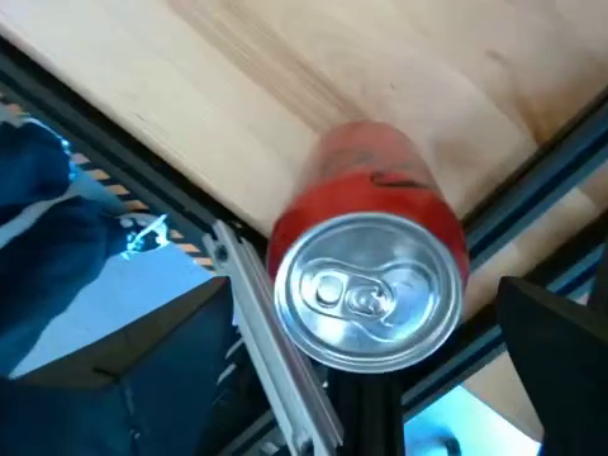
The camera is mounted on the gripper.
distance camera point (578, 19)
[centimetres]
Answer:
18.1 cm
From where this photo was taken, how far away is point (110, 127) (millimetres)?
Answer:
249 mm
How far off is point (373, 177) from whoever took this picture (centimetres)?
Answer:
12.3 cm
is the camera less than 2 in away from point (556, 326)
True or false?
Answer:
false
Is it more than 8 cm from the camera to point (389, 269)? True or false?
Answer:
true
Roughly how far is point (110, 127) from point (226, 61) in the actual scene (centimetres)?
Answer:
8.3 cm
